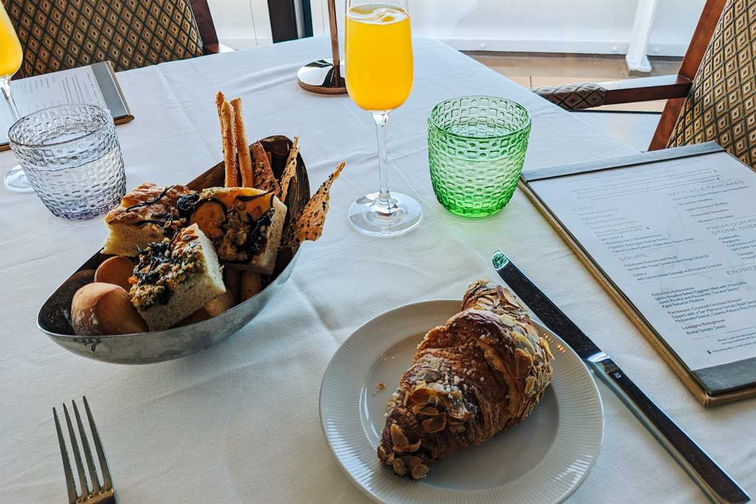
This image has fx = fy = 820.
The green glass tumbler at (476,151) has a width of 3.1 inches.
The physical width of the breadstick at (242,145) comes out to 0.4 inches.
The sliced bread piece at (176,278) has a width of 2.5 inches.
